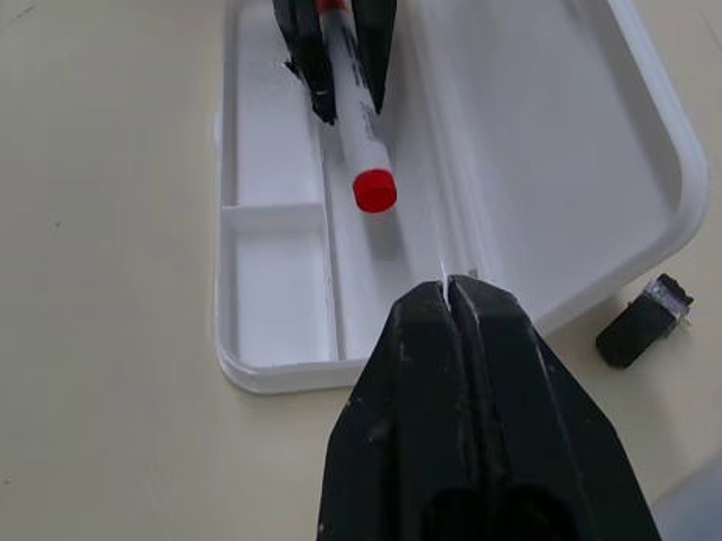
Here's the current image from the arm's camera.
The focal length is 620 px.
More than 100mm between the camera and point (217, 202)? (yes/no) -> Yes
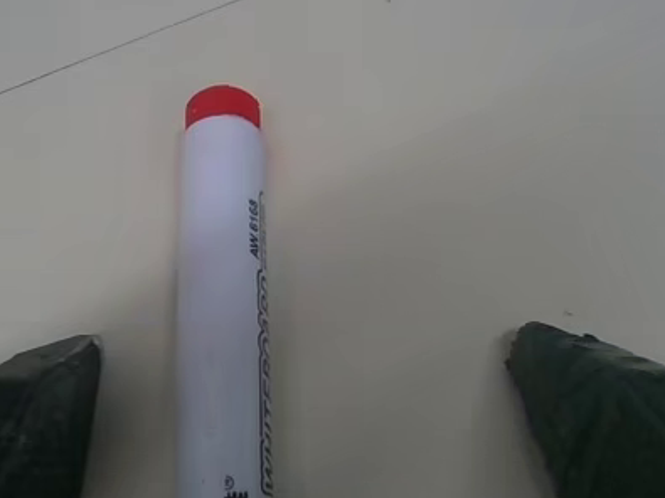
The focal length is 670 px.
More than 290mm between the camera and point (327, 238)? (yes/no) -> No
